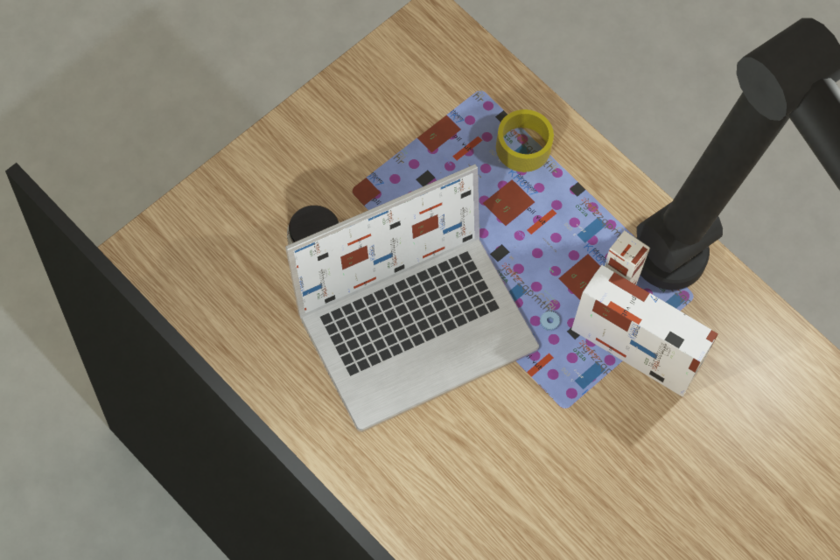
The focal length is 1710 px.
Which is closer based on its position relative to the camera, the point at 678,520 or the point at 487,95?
the point at 678,520

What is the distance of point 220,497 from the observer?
2869 millimetres

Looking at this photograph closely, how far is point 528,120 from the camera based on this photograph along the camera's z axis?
284.6 cm

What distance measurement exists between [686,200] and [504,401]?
0.43 m

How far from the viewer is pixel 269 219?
2787 millimetres

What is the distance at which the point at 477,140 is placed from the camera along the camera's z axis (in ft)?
9.38

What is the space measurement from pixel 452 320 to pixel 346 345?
172mm

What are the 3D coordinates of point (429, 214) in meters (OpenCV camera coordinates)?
(0.014, -0.101, 2.646)

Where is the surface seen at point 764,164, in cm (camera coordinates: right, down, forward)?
(74.4, -24.9, 370.4)

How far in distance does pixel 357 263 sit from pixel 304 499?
49.1cm

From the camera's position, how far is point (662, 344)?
2.57 m

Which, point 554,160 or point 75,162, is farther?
point 75,162

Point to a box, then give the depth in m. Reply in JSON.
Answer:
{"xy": [642, 330], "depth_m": 2.573}

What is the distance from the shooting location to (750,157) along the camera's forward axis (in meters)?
2.32

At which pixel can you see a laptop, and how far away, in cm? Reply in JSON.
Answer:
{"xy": [407, 301], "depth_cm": 272.2}

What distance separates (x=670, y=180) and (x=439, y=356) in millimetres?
1165

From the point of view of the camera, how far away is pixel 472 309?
107.12 inches

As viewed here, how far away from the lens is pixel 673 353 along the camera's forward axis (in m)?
2.58
